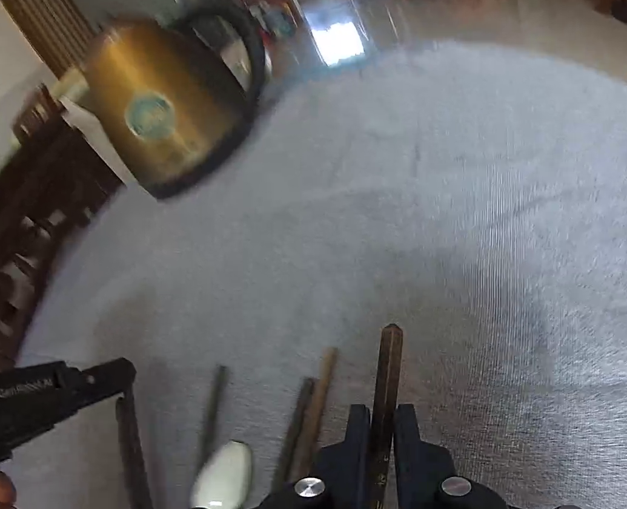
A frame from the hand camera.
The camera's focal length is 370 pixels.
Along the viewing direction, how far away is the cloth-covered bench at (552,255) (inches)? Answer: Maybe 5.4 inches.
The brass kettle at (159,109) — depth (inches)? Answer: Around 11.1 inches.
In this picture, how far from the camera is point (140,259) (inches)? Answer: Somewhere near 11.7 inches.
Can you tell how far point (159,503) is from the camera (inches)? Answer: I'd estimate 5.7 inches.
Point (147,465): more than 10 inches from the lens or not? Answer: No
